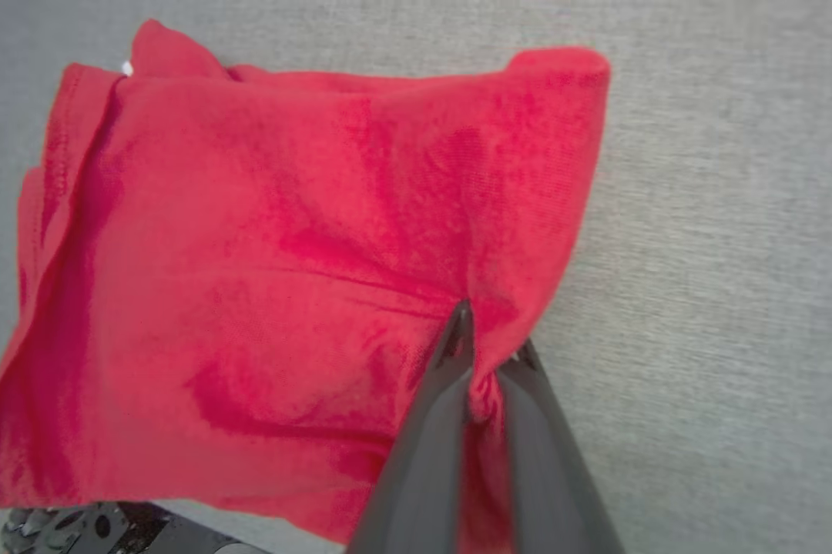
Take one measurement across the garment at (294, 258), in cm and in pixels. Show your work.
Actual size ≈ 16.8 cm
Edge pixels: (266, 515), (315, 73)
Apparent size = √((315 - 266)² + (515 - 73)²) = 445 px
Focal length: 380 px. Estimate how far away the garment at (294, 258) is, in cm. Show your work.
Depth = focal length · actual size / apparent size = 380 · 16.8 / 445 = 14.3 cm
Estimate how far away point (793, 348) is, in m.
0.113
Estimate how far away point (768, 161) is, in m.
0.117
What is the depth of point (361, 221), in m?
0.126
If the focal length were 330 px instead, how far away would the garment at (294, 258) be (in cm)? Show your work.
Depth = focal length · actual size / apparent size = 330 · 16.8 / 445 = 12.5 cm
